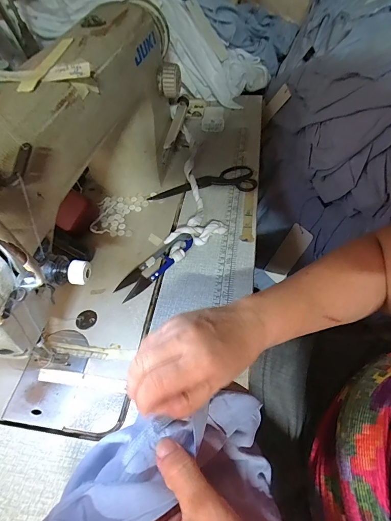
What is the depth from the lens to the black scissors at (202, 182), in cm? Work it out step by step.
Edges: (147, 198), (256, 188)
True size parallel to the image plane: about 17.4 cm
Size in the image = sqrt((256 - 147)^2 + (198 - 188)^2) = 109 px
Focal length: about 310 px
Distance from the camera = focal length * true size / size in the image = 310 * 17.4 / 109 = 49.5 cm
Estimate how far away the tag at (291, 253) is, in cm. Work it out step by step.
Edges: (305, 229), (271, 279)
True size parallel to the image plane: about 11.7 cm
Size in the image = sqrt((305 - 271)^2 + (279 - 229)^2) = 60 px
Distance from the camera = focal length * true size / size in the image = 310 * 11.7 / 60 = 60.5 cm
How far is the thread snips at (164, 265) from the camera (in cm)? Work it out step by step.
Edges: (115, 292), (186, 232)
True size parallel to the image plane: about 11.9 cm
Size in the image = sqrt((186 - 115)^2 + (292 - 232)^2) = 93 px
Distance from the camera = focal length * true size / size in the image = 310 * 11.9 / 93 = 39.7 cm
